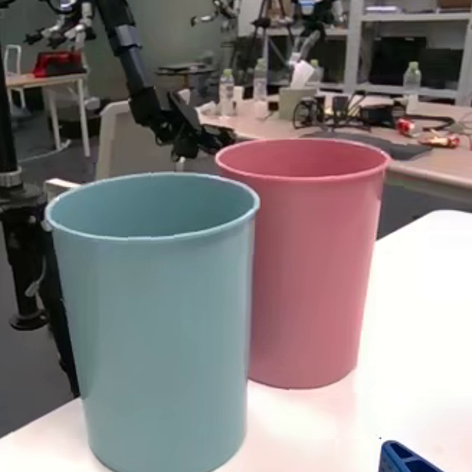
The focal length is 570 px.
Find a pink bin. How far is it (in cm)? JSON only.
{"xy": [317, 225], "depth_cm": 49.1}
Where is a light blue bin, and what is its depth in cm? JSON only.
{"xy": [159, 295], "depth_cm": 38.6}
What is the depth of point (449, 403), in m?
0.550
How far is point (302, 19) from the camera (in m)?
5.408
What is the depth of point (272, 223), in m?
0.499
